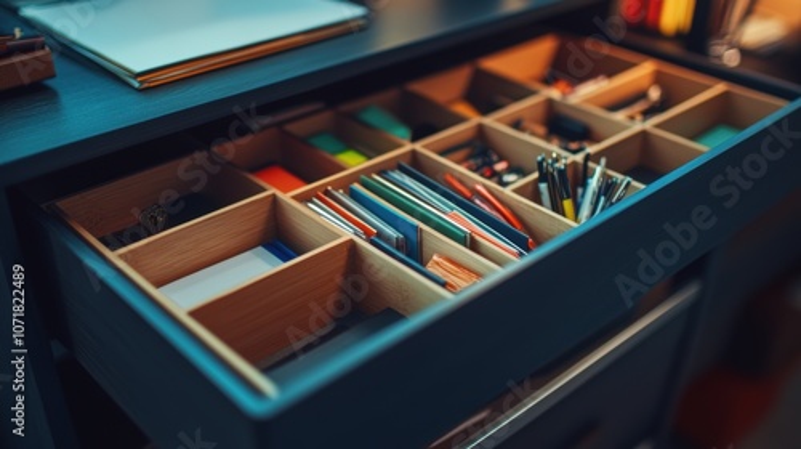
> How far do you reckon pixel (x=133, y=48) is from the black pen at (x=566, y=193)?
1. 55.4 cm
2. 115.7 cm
1. 55.4 cm
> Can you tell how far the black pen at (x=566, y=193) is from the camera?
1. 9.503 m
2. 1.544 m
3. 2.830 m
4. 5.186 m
2. 1.544 m
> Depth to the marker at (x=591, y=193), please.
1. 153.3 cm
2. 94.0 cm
1. 153.3 cm
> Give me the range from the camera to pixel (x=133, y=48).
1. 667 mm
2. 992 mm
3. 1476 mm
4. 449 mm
3. 1476 mm
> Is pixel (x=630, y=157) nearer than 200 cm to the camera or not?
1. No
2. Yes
2. Yes
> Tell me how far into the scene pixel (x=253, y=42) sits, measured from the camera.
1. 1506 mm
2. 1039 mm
1. 1506 mm
